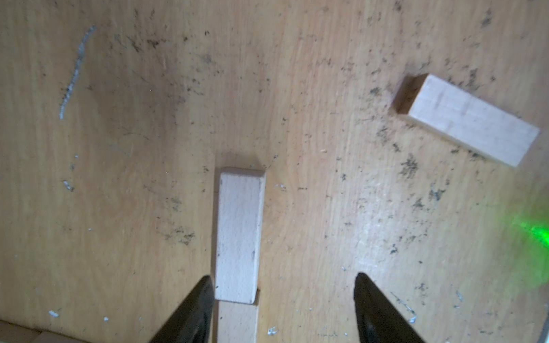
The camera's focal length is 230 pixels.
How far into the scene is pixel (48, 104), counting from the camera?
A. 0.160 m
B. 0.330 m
A.

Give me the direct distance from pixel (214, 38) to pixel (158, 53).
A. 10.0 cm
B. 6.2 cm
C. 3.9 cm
C.

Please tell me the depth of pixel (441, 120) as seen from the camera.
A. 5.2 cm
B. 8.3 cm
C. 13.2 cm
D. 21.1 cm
C.

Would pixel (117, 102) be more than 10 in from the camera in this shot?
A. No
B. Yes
A.

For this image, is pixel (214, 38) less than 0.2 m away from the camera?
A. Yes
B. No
A.

